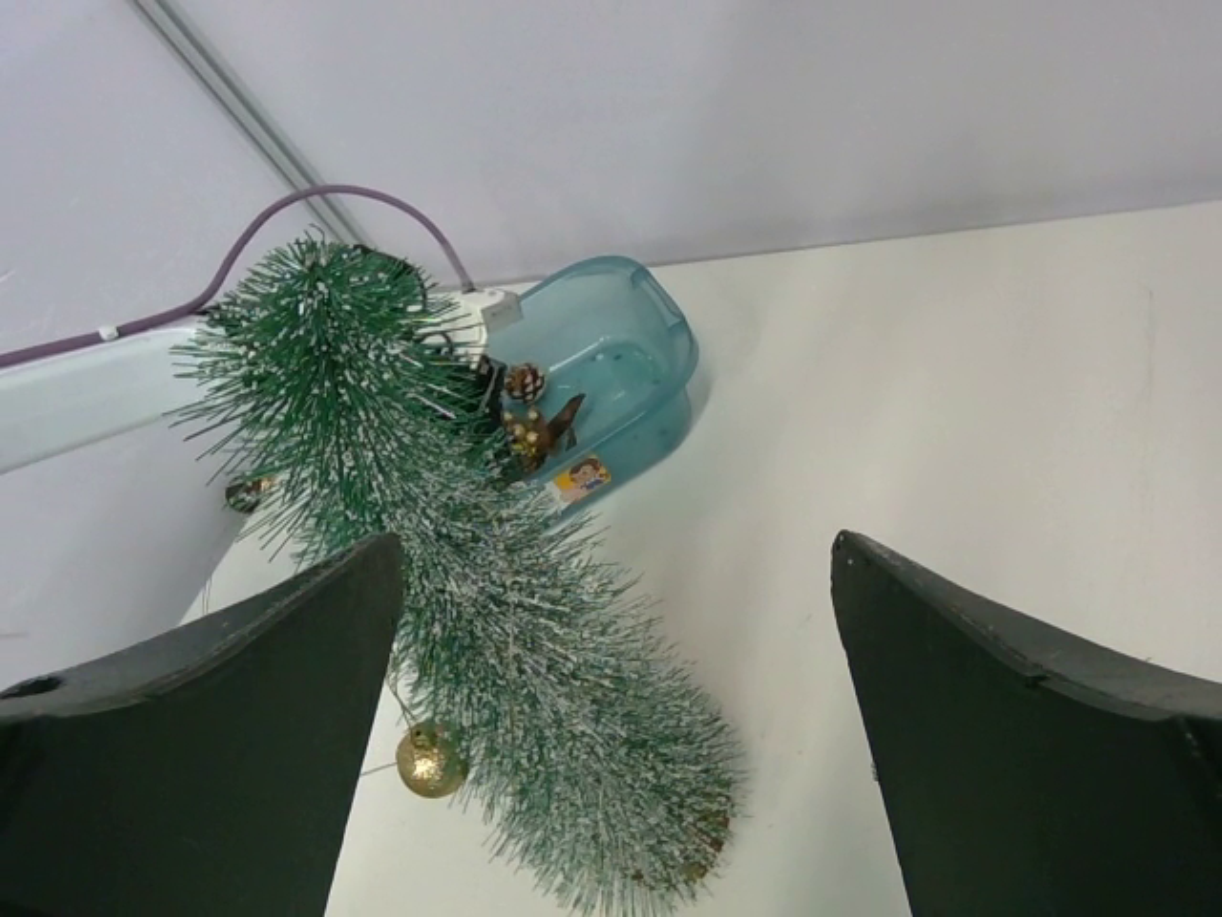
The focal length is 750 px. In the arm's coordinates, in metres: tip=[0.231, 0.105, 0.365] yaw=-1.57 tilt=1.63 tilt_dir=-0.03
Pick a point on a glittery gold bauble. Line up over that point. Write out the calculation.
Glittery gold bauble: at (430, 763)
Going straight down, the gripper lands at: (908, 913)
Error right in the picture ~ -0.190 m
Error up in the picture ~ 0.053 m
Picture right, in the arm's axes = (cos(yaw), sin(yaw)) = (cos(-1.57), sin(-1.57)) = (0.001, -1.000)
Picture up, in the arm's axes = (-sin(yaw), cos(yaw)) = (1.000, 0.001)
Move = error right * picture right + error up * picture up = -0.190 * (0.001, -1.000) + 0.053 * (1.000, 0.001) = (0.053, 0.190) m
Target = tip + move = (0.231, 0.105) + (0.053, 0.190) = (0.284, 0.295) m
Distance to move = sqrt(0.053**2 + 0.190**2) = 0.197 m
Already lined up (within 0.02 m)? 0.197 >= 0.02, so no
